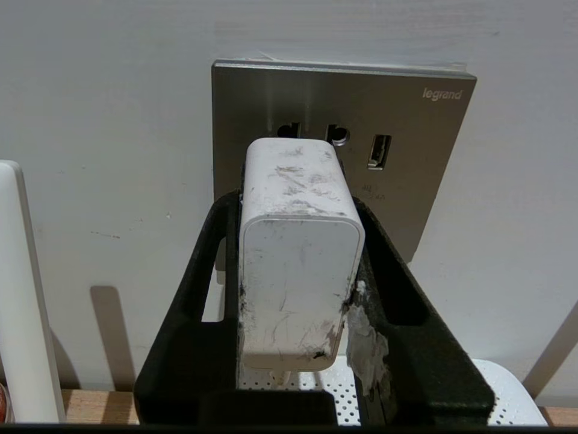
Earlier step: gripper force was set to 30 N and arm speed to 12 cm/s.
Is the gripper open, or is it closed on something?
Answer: It is closed on an object.
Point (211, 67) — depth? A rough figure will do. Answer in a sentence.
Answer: The range from the camera to point (211, 67) is 134mm.
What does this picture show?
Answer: A black gripper holds a scuffed white block-shaped adapter in front of a wall plate with socket openings.
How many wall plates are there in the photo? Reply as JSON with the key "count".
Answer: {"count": 1}
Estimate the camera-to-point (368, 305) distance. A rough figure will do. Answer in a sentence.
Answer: The depth of point (368, 305) is 95mm.
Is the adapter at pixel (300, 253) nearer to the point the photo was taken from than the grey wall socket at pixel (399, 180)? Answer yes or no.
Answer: Yes.
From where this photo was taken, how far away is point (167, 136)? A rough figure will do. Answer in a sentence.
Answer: In camera coordinates, point (167, 136) has a depth of 146mm.
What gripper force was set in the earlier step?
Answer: 30 N
